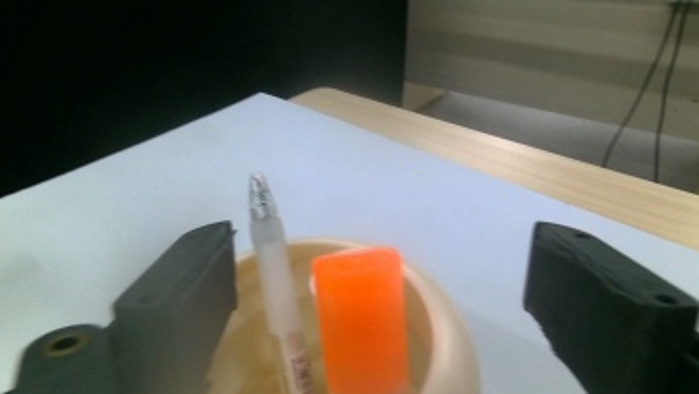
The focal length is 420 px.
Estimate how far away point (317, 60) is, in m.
1.042
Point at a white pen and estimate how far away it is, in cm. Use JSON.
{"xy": [265, 221], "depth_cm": 13.8}
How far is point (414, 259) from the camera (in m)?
0.277
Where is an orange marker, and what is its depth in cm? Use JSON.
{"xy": [360, 273], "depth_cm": 10.7}
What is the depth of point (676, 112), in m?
1.132
